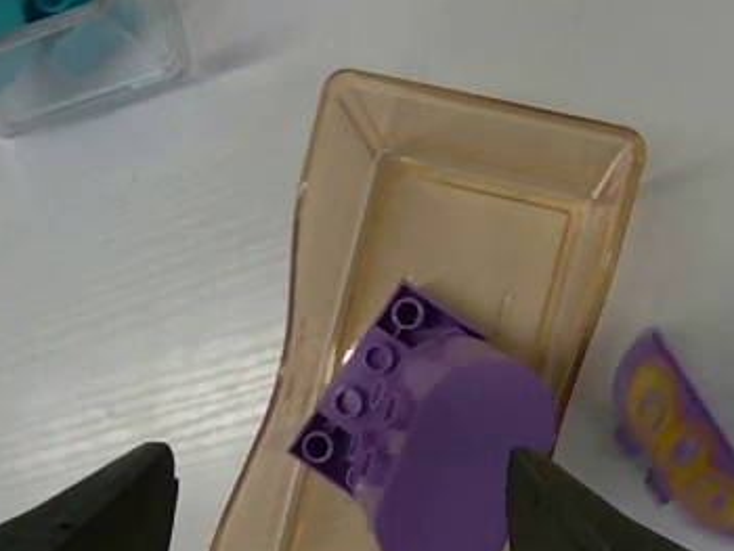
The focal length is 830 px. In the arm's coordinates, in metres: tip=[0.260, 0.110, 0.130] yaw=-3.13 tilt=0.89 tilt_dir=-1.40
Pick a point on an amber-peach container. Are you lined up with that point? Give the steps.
Amber-peach container: pixel (311, 283)
Going straight down, the gripper lands at: (391, 437)
Gap right in the picture: about -0.029 m
Gap up in the picture: about 0.041 m
Picture right, in the arm's axes = (cos(yaw), sin(yaw)) = (cos(-3.13), sin(-3.13)) = (-1.000, -0.012)
Picture up, in the arm's axes = (-sin(yaw), cos(yaw)) = (0.012, -1.000)
Move = gap right * picture right + gap up * picture up = -0.029 * (-1.000, -0.012) + 0.041 * (0.012, -1.000) = (0.029, -0.041) m
Goal = tip + move = (0.260, 0.110) + (0.029, -0.041) = (0.289, 0.069) m
Distance to move = sqrt(0.029^2 + (-0.041)^2) = 0.050 m
Lined up (within 0.02 m)? 0.050 >= 0.02, so no
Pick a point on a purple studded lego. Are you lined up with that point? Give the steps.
Purple studded lego: pixel (361, 413)
Going straight down, the gripper lands at: (391, 437)
Gap right in the picture: about -0.012 m
Gap up in the picture: about 0.004 m
Picture right, in the arm's axes = (cos(yaw), sin(yaw)) = (cos(-3.13), sin(-3.13)) = (-1.000, -0.012)
Picture up, in the arm's axes = (-sin(yaw), cos(yaw)) = (0.012, -1.000)
Move = gap right * picture right + gap up * picture up = -0.012 * (-1.000, -0.012) + 0.004 * (0.012, -1.000) = (0.012, -0.004) m
Goal = tip + move = (0.260, 0.110) + (0.012, -0.004) = (0.272, 0.106) m
Distance to move = sqrt(0.012^2 + (-0.004)^2) = 0.013 m
Lined up (within 0.02 m)? 0.013 < 0.02, so yes
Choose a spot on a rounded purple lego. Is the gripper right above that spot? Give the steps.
Rounded purple lego: pixel (460, 461)
Going straight down, the gripper lands at: (391, 437)
Gap right in the picture: about 0.017 m
Gap up in the picture: about -0.005 m
Picture right, in the arm's axes = (cos(yaw), sin(yaw)) = (cos(-3.13), sin(-3.13)) = (-1.000, -0.012)
Picture up, in the arm's axes = (-sin(yaw), cos(yaw)) = (0.012, -1.000)
Move = gap right * picture right + gap up * picture up = 0.017 * (-1.000, -0.012) + (-0.005) * (0.012, -1.000) = (-0.017, 0.005) m
Goal = tip + move = (0.260, 0.110) + (-0.017, 0.005) = (0.243, 0.115) m
Distance to move = sqrt((-0.017)^2 + 0.005^2) = 0.018 m
Lined up (within 0.02 m)? 0.018 < 0.02, so yes
